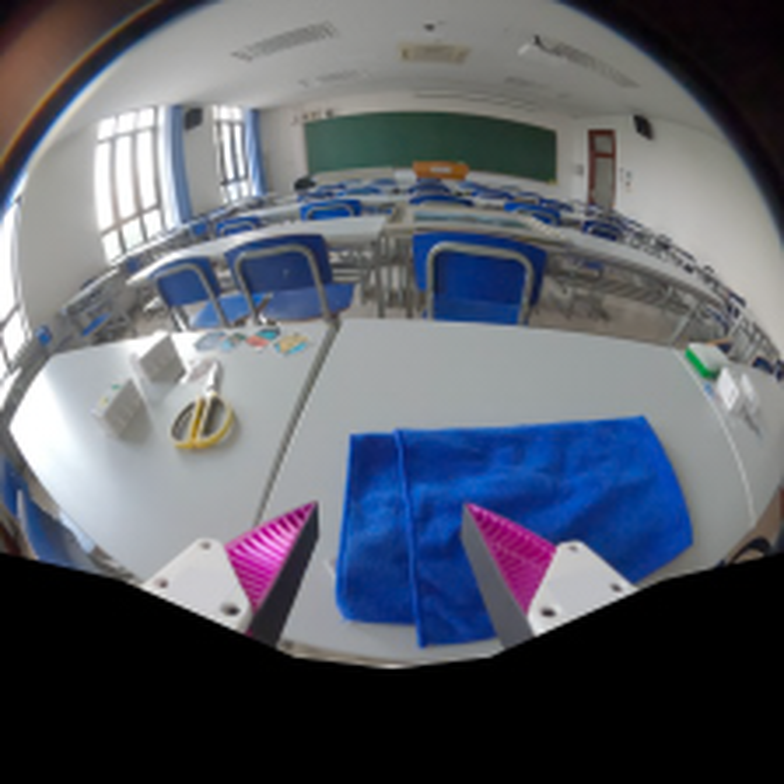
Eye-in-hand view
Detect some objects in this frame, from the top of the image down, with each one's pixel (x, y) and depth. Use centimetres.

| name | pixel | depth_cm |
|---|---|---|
| green chalkboard | [376, 138] | 462.2 |
| blue chair | [323, 208] | 161.0 |
| blue chair | [544, 215] | 148.5 |
| blue chair | [232, 225] | 153.6 |
| blue chair | [596, 229] | 144.8 |
| blue chair | [295, 271] | 92.8 |
| blue chair | [474, 278] | 81.4 |
| blue chair | [180, 281] | 93.1 |
| small white box | [159, 358] | 36.7 |
| yellow-handled scissors | [208, 421] | 29.0 |
| blue towel | [603, 484] | 19.8 |

